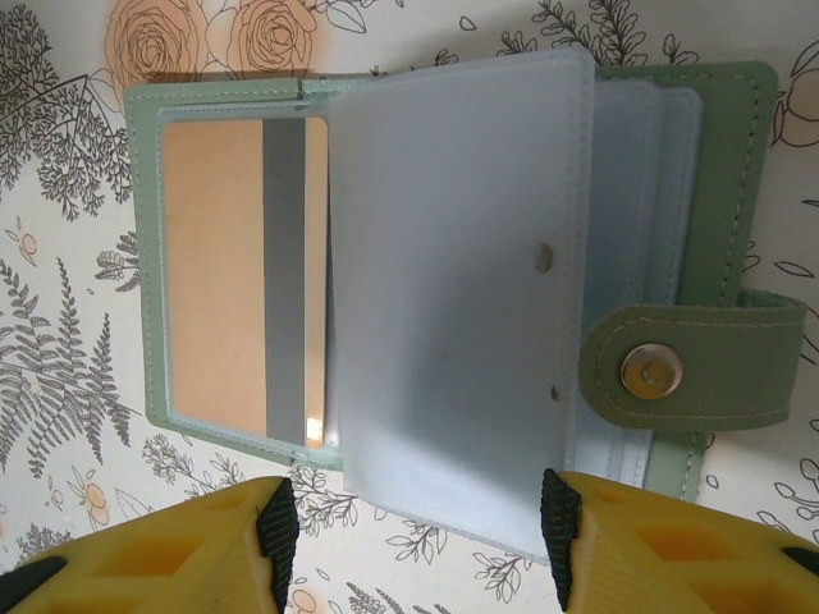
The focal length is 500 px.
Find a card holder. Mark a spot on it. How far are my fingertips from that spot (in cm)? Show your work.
Where the fingertips would meet: pixel (419, 496), depth ≈ 9.3 cm
Card holder: pixel (539, 218), depth ≈ 8.0 cm
Forward = object depth - fingertip depth = 8.0 - 9.3 = -1.3 cm
Right of the fingertips ≈ 1.9 cm
Down from the fingertips ≈ -5.0 cm
Straight-line distance = √(forward² + right² + down²) = √((-1.3)² + 1.9² + (-5.0)²) = 5.5 cm
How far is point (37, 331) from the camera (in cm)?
19.0
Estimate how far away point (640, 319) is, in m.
0.088
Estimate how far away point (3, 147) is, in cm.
17.7
